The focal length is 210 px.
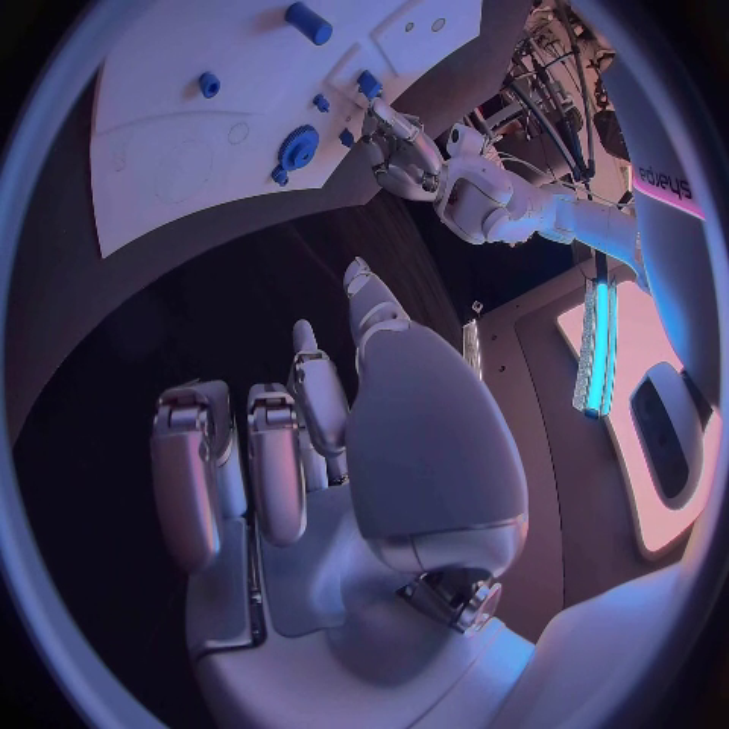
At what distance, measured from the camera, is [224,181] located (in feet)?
0.556

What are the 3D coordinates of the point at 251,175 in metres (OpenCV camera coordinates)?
(-0.137, -0.193, 0.198)

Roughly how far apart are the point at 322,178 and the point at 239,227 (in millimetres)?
183

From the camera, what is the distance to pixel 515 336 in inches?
72.80

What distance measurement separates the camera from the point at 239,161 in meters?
0.164

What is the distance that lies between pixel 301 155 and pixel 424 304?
1993 millimetres

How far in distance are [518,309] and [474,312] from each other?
0.628 m

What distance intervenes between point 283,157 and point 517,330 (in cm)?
253.0

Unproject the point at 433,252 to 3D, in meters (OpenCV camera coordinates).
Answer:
(0.993, -1.180, 2.462)

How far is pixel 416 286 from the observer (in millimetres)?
2008

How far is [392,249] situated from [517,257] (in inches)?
71.15

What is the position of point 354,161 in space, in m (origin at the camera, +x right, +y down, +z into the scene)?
(-0.009, -0.358, 0.369)

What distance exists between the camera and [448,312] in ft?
8.099

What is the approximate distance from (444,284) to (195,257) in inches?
111.67

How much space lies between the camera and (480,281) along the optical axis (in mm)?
2397

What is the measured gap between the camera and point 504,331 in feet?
6.600

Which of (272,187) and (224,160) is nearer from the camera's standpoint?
(224,160)

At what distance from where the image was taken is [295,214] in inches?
15.70

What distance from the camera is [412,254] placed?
2.101m
